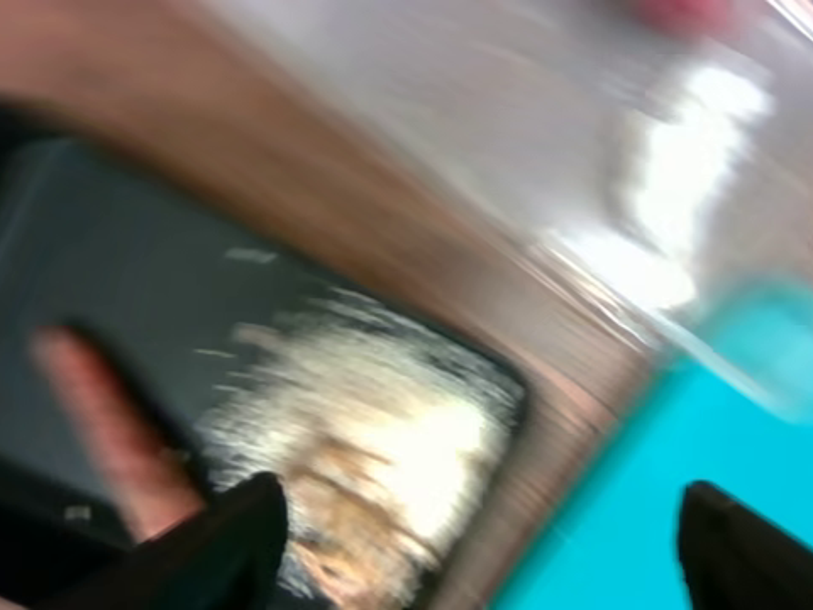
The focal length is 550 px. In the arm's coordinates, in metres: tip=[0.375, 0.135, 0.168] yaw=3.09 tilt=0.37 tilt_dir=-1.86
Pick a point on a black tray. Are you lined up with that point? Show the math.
Black tray: pixel (82, 246)
Going straight down, the gripper lands at: (448, 343)
Error right in the picture ≈ -0.166 m
Error up in the picture ≈ 0.043 m
Picture right, in the arm's axes = (cos(yaw), sin(yaw)) = (cos(3.09), sin(3.09)) = (-0.999, 0.052)
Picture up, in the arm's axes = (-sin(yaw), cos(yaw)) = (-0.052, -0.999)
Move = error right × picture right + error up × picture up = -0.166 × (-0.999, 0.052) + 0.043 × (-0.052, -0.999) = (0.164, -0.052) m
New position = tip + move = (0.375, 0.135) + (0.164, -0.052) = (0.539, 0.083) m
Length of the move = √(0.164² + (-0.052)²) = 0.172 m
Lined up (within 0.02 m)? 0.172 ≥ 0.02, so no
